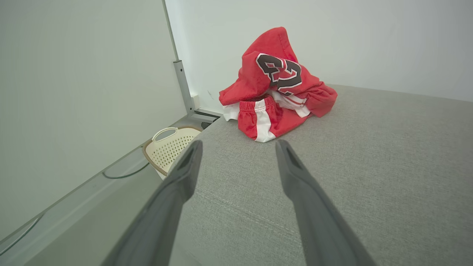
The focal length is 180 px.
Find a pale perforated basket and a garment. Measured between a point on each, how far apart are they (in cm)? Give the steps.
Pale perforated basket: at (161, 149), depth: about 78.9 cm
Garment: at (273, 77), depth: about 30.4 cm
Gap in the image plane: about 41.9 cm
Depth gap = 78.9 - 30.4 = 48.5 cm
Distance = sqrt(gap in the image plane^2 + depth gap^2) = sqrt(41.9^2 + 48.5^2) = 64.1 cm
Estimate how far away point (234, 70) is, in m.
0.86
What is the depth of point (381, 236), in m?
0.19
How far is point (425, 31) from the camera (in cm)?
47.9
